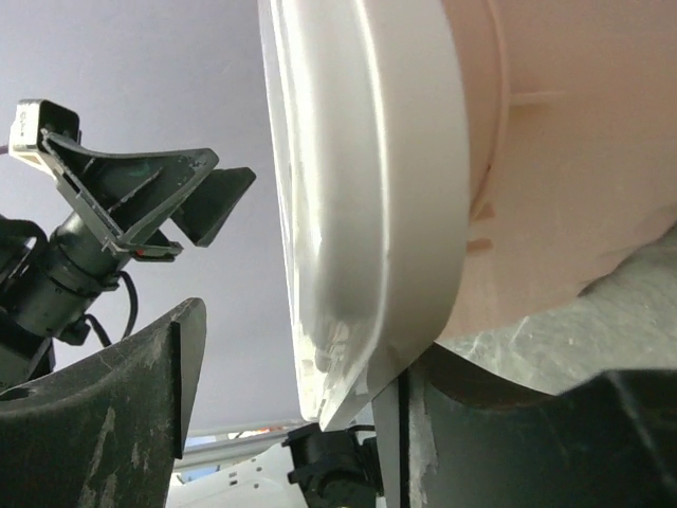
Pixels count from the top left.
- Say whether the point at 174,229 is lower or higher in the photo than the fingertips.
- Higher
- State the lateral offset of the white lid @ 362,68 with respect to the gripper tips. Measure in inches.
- Right: 0.6 inches
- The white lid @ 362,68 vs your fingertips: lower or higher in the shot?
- Higher
